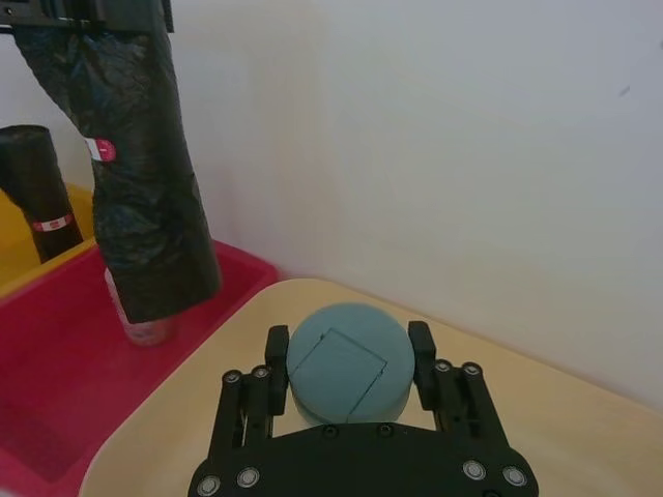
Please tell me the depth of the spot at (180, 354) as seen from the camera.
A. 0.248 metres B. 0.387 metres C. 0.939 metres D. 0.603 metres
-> B
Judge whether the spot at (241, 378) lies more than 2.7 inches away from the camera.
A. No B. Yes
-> B
